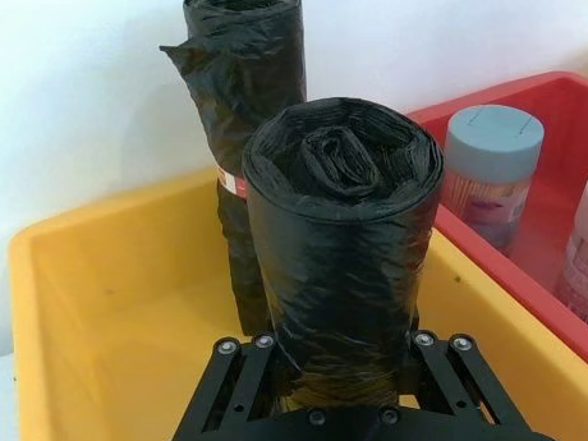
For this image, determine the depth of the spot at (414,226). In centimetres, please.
I'd estimate 10.8 centimetres.
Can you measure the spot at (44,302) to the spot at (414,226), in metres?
My estimate is 0.189 metres.
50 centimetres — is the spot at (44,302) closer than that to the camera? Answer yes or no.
Yes
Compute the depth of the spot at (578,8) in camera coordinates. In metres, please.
It's 0.341 metres away.
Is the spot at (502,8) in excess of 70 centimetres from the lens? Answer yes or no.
No
